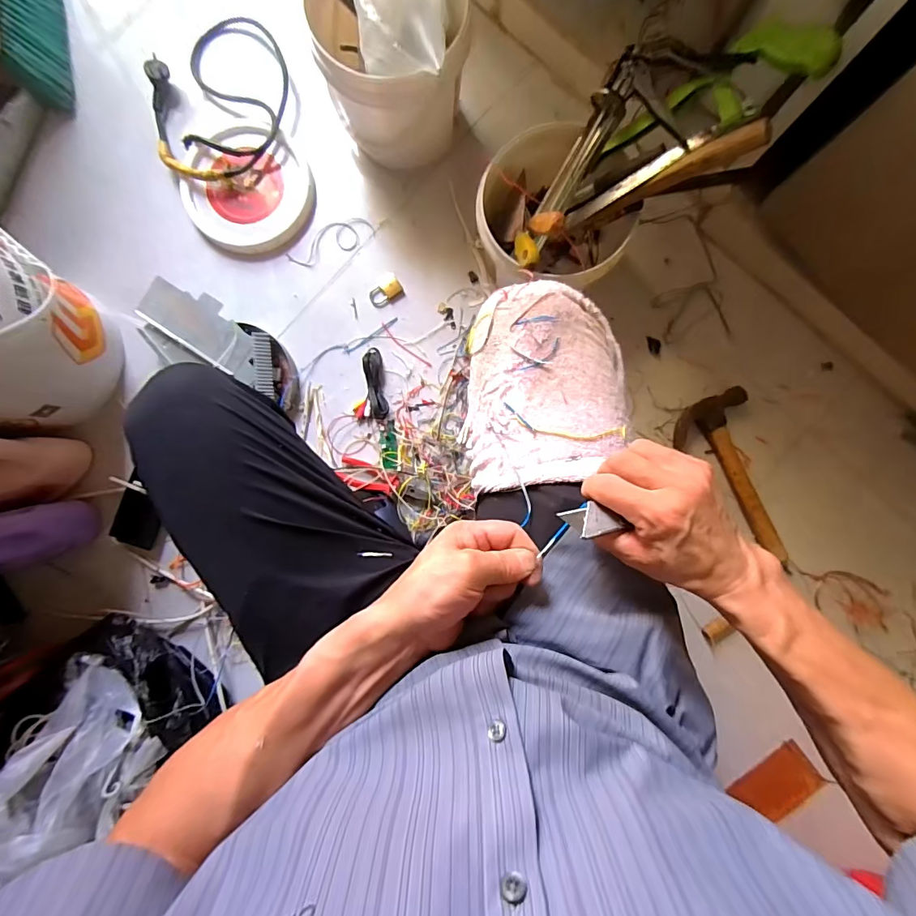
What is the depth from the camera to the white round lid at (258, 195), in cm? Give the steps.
Edge pixels: (246, 120), (246, 258)
Actual size parallel to the image plane ≈ 24.1 cm
Size in pixels = 258 − 120 = 138 px
Focal length ≈ 450 px
Depth = focal length × actual size / size in pixels = 450 × 24.1 / 138 = 78.6 cm
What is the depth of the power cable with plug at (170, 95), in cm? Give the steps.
Edge pixels: (225, 19), (224, 181)
Actual size parallel to the image plane ≈ 28.6 cm
Size in pixels = √((225 − 224)² + (181 − 19)²) = 162 px
Depth = focal length × actual size / size in pixels = 450 × 28.6 / 162 = 79.4 cm
